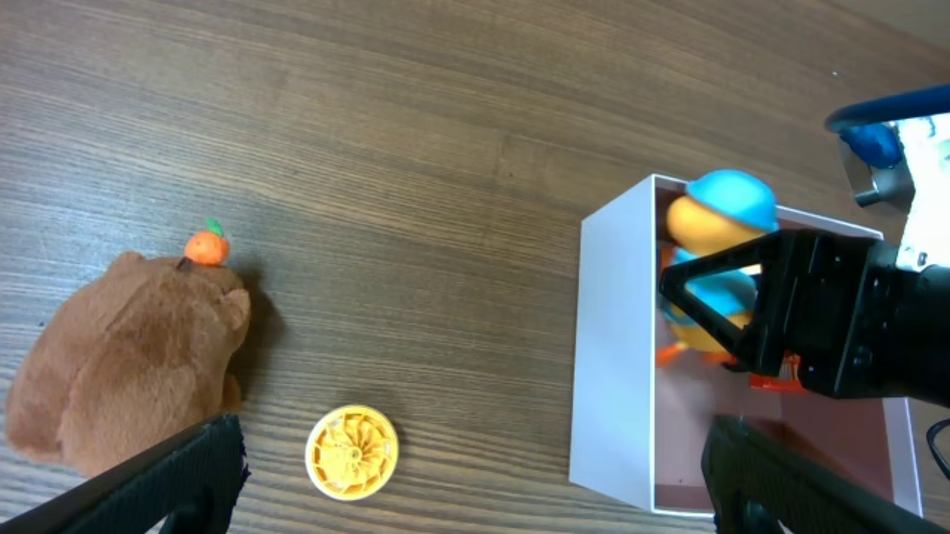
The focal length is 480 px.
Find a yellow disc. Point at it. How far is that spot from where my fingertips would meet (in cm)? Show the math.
Where the fingertips would meet: pixel (472, 438), depth ≈ 9.5 cm
Yellow disc: pixel (351, 454), depth ≈ 27.0 cm
Forward = object depth - fingertip depth = 27.0 - 9.5 = 17.5 cm
Right of the fingertips ≈ -7.0 cm
Down from the fingertips ≈ 7.1 cm
Distance = √(forward² + right² + down²) = √(17.5² + (-7.0)² + 7.1²) = 20.1 cm
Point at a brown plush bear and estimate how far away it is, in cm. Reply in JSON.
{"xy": [120, 380], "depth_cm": 19.9}
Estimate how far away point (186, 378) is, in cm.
21.4
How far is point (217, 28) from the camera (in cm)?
33.4
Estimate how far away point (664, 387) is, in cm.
36.3
